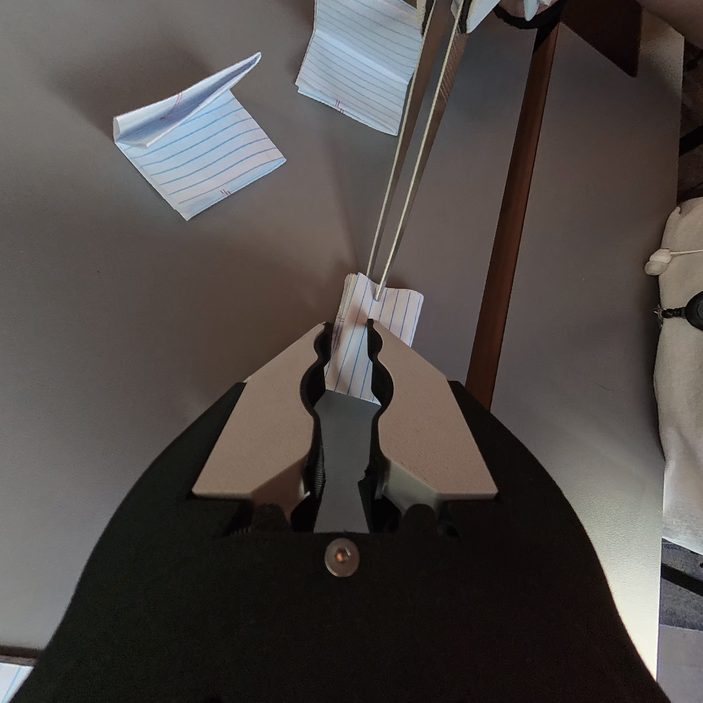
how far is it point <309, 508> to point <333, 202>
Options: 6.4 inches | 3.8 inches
6.4 inches
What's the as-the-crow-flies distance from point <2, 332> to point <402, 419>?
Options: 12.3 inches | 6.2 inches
6.2 inches
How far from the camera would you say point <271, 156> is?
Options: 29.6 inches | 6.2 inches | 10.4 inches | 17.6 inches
6.2 inches
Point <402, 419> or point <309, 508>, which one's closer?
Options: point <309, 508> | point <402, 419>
point <402, 419>
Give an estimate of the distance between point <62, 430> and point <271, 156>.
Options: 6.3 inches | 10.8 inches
6.3 inches
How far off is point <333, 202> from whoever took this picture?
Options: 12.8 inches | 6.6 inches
6.6 inches
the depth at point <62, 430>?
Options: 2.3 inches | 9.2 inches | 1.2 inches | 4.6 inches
4.6 inches
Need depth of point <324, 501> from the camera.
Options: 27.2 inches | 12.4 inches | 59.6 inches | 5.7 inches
5.7 inches
